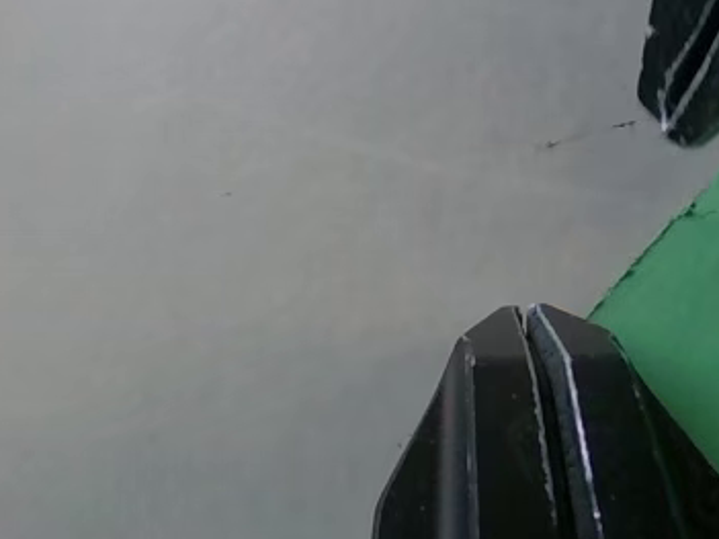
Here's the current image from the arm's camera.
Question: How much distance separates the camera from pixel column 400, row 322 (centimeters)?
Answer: Roughly 10.9 centimeters

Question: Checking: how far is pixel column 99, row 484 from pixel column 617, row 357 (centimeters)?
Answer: Roughly 7.4 centimeters

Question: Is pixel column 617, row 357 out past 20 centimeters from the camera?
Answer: No

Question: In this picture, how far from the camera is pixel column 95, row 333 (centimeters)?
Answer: Roughly 12.6 centimeters

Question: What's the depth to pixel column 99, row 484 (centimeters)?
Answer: Roughly 11.4 centimeters

